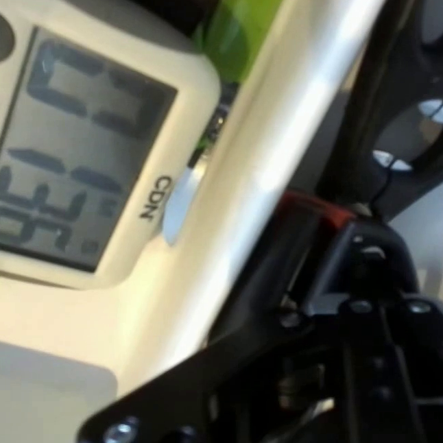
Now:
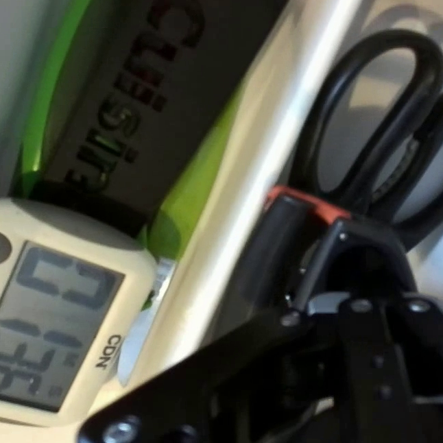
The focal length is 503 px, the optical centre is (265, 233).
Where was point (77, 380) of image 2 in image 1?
[117, 233]
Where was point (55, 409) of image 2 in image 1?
[92, 269]
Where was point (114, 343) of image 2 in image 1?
[162, 188]
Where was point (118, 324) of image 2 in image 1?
[169, 161]
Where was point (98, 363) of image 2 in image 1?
[142, 212]
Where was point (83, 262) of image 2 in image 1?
[119, 67]
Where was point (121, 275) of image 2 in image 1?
[172, 90]
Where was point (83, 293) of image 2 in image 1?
[120, 116]
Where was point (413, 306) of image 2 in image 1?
on the gripper
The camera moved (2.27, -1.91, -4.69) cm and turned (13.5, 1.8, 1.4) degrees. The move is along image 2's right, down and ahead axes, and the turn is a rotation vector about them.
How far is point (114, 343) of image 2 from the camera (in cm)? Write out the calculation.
Same point in image 1: (162, 188)
Lens distortion: small
Without the rotation = (162, 188) rotated by (-13.5, -1.8, -1.4) degrees = (145, 310)
Shift in y = 310 - 343 = -33 px
Pixels from centre = 310 - 233 = 77 px
Depth = (focal length · move down - pixels from centre · move ahead) / shift = (503 · (-1.91) - 77 · (-4.69)) / (-33) = (-960.73 - (-361.13)) / (-33) = -599.6 / (-33) = 18.2 cm
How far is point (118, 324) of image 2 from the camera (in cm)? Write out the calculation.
Same point in image 1: (169, 161)
Lens distortion: small
Without the rotation = (169, 161) rotated by (-13.5, -1.8, -1.4) degrees = (153, 283)
Shift in y = 283 - 324 = -41 px
Pixels from centre = 283 - 233 = 50 px
Depth = (focal length · move down - pixels from centre · move ahead) / shift = (503 · (-1.91) - 50 · (-4.69)) / (-41) = (-960.73 - (-234.5)) / (-41) = -726.23 / (-41) = 17.7 cm
